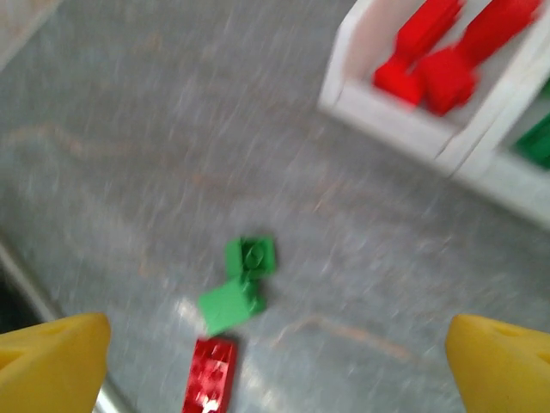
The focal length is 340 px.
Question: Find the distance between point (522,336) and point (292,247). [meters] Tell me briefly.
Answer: In the real scene, point (522,336) and point (292,247) are separated by 0.218 meters, point to point.

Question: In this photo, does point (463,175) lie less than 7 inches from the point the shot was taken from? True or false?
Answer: false

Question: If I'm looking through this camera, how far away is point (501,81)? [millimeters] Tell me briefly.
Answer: Looking through the camera, point (501,81) is about 203 millimeters away.

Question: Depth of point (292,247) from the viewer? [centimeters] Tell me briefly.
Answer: In this image, the depth of point (292,247) is roughly 29.0 centimeters.

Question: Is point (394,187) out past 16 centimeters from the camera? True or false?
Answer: true

